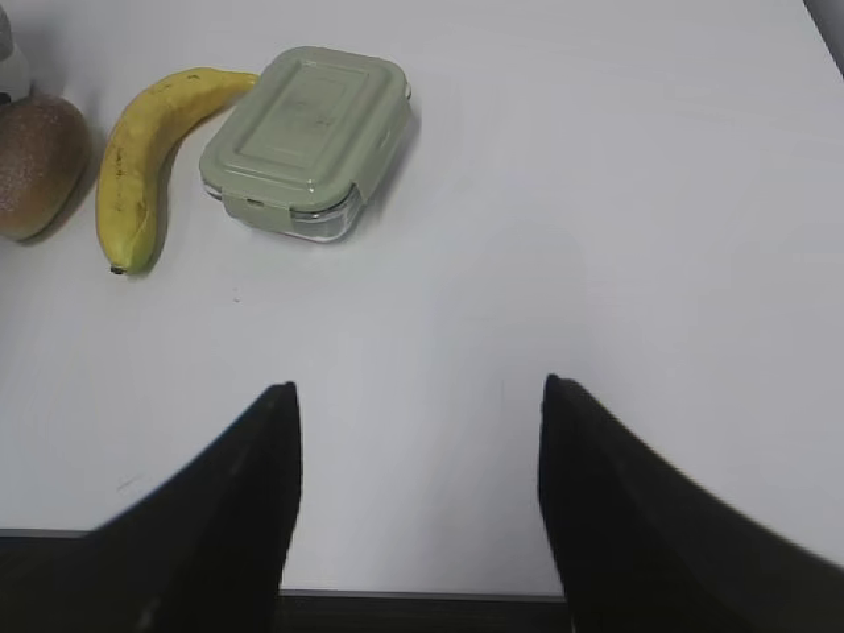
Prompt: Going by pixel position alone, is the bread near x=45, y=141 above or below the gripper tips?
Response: The bread near x=45, y=141 appears above the gripper tips in the frame.

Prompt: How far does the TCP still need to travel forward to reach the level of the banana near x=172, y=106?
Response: Around 39.4 cm to go.

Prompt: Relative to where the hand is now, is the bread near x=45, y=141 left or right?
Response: I'd say left.

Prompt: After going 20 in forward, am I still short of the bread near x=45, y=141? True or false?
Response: false

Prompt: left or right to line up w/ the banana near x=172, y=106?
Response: Left.

